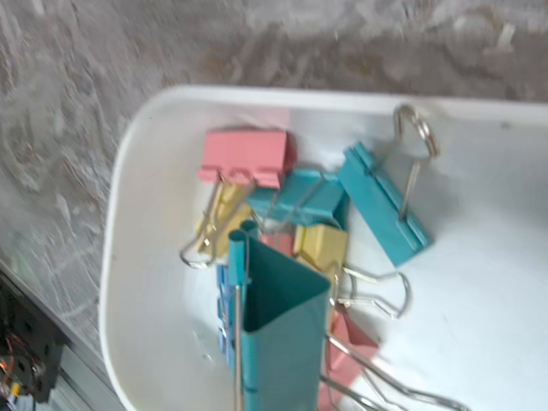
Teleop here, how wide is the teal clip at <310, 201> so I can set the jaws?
2.7 cm.

